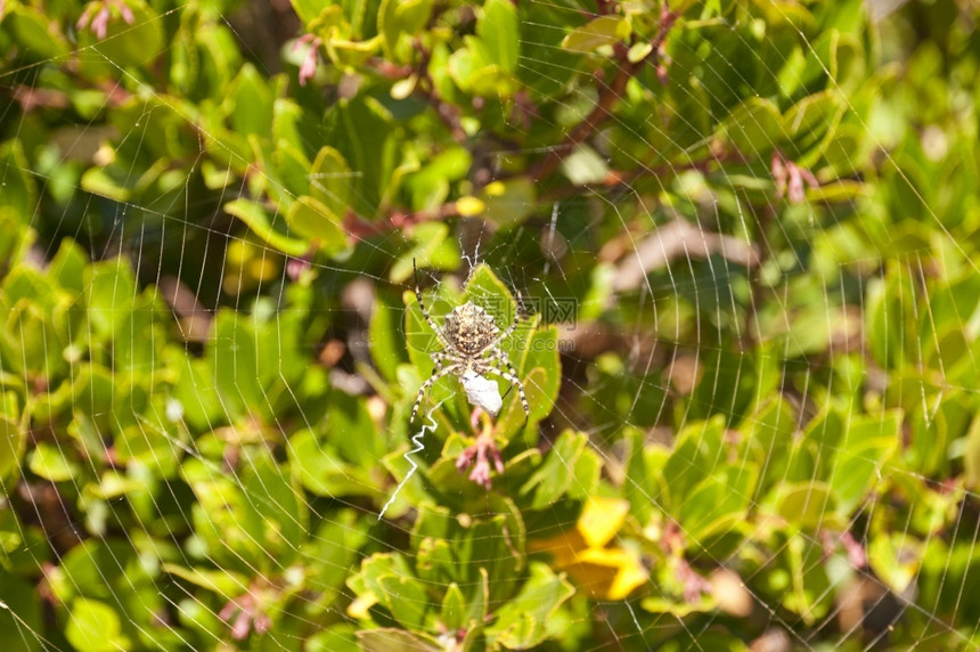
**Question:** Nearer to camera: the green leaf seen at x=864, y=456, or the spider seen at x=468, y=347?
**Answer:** Looks like the green leaf.

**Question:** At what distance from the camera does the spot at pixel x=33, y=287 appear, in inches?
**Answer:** Its depth is about 10.1 in.

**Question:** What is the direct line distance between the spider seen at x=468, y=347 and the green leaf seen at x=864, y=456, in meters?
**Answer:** 0.104 m or so.

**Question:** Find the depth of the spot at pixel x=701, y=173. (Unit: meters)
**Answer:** Roughly 0.287 m.

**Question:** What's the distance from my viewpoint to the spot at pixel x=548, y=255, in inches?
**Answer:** I'd say 11.7 in.

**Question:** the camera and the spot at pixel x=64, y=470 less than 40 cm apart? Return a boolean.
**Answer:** true

